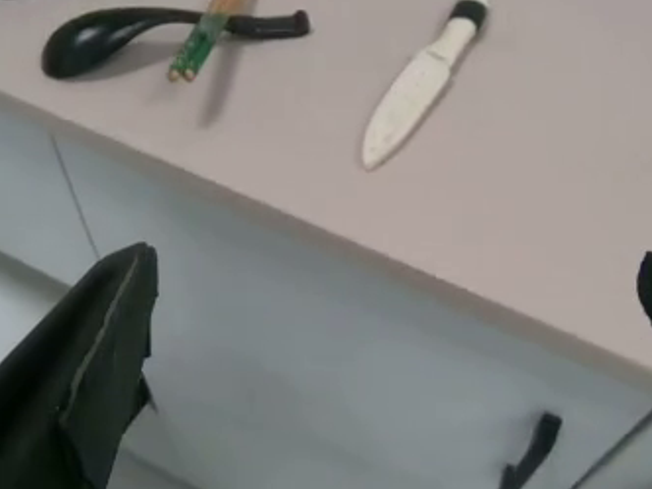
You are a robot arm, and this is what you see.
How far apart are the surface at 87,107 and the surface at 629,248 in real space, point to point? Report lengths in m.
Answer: About 0.324 metres, straight-line.
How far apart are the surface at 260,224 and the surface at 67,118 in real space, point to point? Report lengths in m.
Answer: About 0.128 metres, straight-line.
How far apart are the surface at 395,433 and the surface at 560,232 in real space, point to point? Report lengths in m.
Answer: About 0.213 metres, straight-line.
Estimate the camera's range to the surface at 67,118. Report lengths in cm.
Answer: It's 37.9 centimetres away.
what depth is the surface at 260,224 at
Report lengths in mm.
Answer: Roughly 365 millimetres from the viewpoint.
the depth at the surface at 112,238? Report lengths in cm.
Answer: Around 46.8 centimetres.
